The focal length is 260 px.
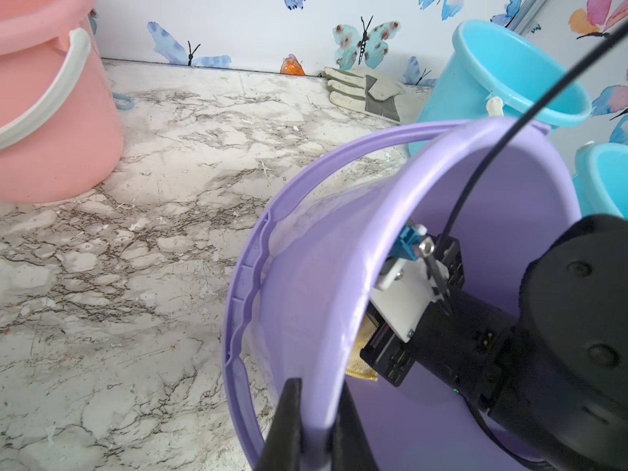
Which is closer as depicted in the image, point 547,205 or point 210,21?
point 547,205

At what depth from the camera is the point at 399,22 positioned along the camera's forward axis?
1.863 feet

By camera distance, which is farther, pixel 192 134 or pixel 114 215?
pixel 192 134

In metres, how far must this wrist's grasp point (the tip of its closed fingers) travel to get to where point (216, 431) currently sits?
0.21

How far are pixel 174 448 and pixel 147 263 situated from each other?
17.4 cm

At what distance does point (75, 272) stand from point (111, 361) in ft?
0.33

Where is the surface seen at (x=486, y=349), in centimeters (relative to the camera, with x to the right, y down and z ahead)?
(9.5, 5.9, 14.6)

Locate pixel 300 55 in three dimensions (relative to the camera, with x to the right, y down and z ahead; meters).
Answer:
(-0.028, -0.347, 0.552)

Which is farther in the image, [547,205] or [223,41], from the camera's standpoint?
[223,41]

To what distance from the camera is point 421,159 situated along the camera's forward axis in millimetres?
88

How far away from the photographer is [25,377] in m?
0.22

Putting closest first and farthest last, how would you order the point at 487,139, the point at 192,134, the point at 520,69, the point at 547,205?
the point at 487,139 → the point at 547,205 → the point at 192,134 → the point at 520,69

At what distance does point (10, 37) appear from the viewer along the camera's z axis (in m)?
0.17

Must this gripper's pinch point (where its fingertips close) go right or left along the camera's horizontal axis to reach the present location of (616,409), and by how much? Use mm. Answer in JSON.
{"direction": "right", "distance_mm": 86}

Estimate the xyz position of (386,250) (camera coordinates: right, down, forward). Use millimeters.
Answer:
(21, 4, 77)

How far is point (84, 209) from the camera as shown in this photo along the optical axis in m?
0.30

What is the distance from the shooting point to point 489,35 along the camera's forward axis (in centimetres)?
44.1

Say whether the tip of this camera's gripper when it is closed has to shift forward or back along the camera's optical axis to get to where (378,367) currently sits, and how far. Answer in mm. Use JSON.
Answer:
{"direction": "forward", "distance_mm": 74}

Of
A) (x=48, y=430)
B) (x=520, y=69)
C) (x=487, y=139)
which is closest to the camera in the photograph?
(x=487, y=139)

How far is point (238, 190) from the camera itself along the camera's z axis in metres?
0.37

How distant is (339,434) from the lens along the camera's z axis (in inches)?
2.76

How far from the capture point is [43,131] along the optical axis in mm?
226

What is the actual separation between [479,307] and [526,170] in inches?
2.95

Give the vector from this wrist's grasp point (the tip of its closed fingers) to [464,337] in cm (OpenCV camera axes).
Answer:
(8.8, 0.3, 5.9)

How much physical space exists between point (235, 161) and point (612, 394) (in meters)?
0.41

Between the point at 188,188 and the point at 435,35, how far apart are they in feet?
2.10

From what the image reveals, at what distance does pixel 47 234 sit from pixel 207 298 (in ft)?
0.60
